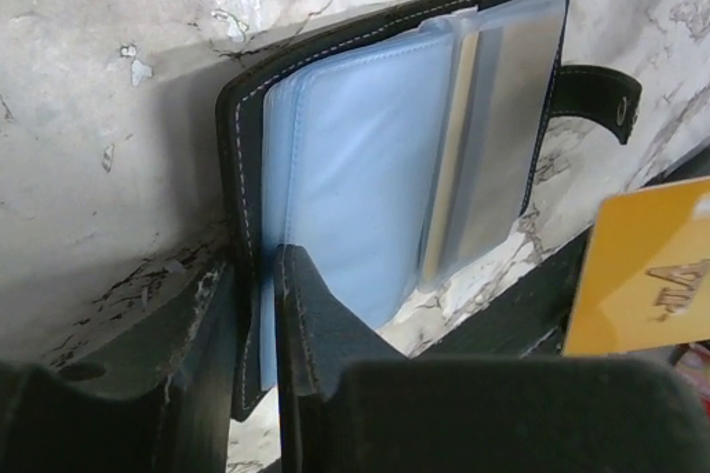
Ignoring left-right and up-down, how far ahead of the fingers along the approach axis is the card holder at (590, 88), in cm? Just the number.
8.0
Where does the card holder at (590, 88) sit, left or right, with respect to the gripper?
right
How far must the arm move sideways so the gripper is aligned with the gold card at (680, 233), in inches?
right: 4.0
